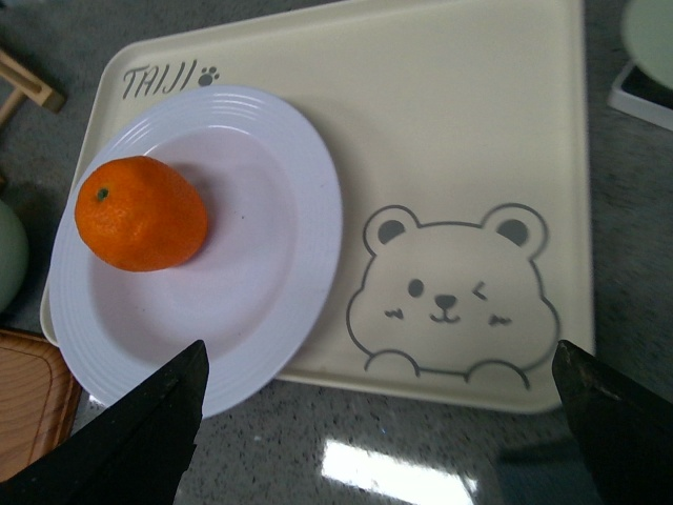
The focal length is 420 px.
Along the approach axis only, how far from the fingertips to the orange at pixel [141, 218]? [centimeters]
~14 cm

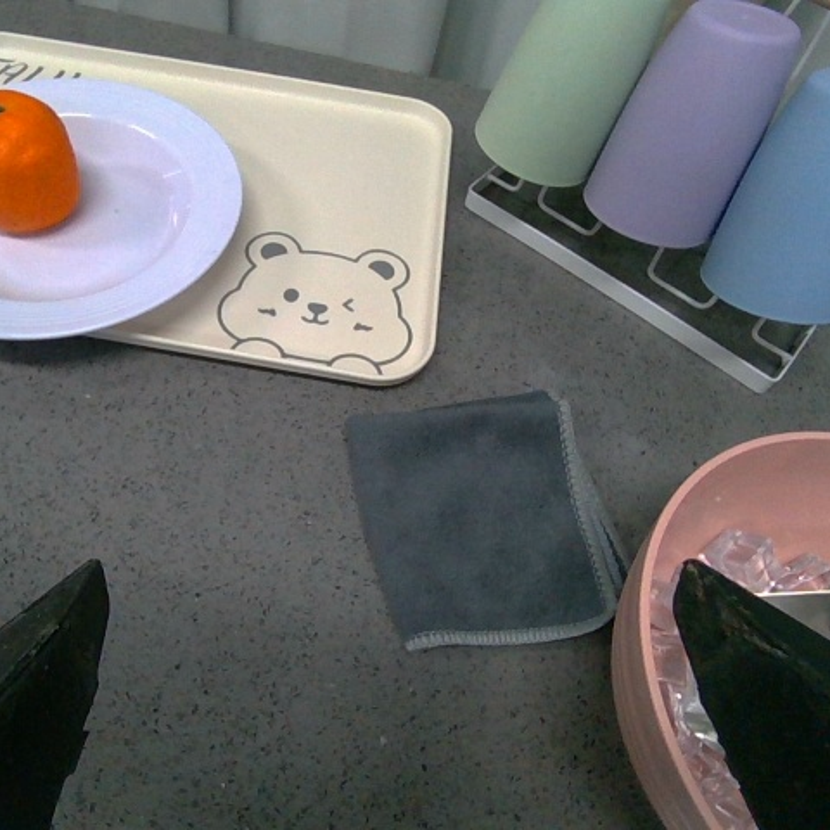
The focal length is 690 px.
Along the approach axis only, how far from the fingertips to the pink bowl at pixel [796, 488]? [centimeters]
~16 cm

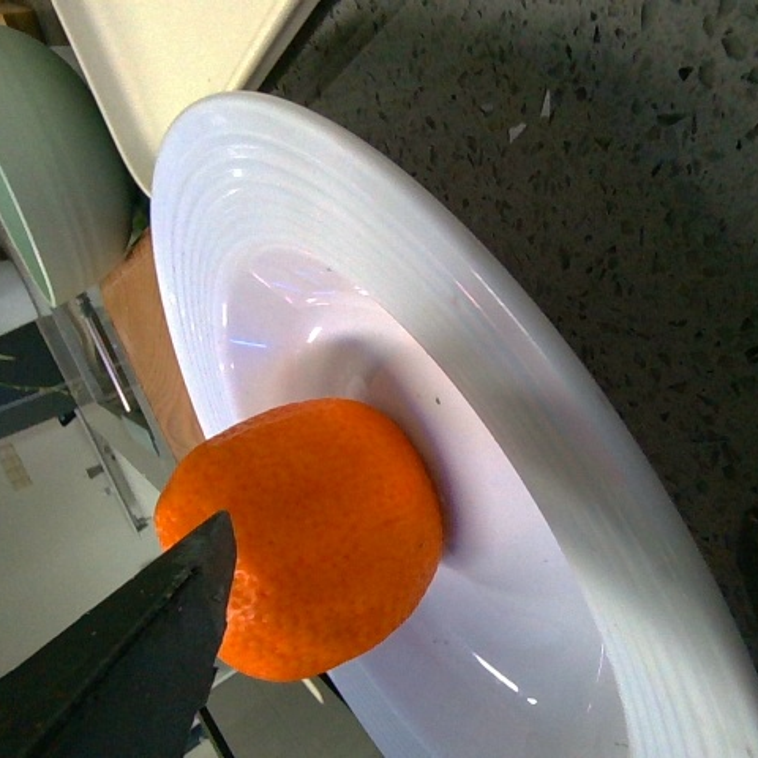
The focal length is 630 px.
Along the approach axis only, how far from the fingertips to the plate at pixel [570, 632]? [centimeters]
~2 cm

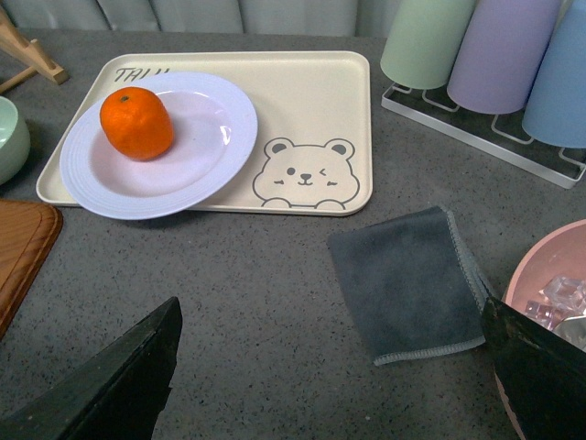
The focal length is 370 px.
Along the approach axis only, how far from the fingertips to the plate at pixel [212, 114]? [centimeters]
~37 cm

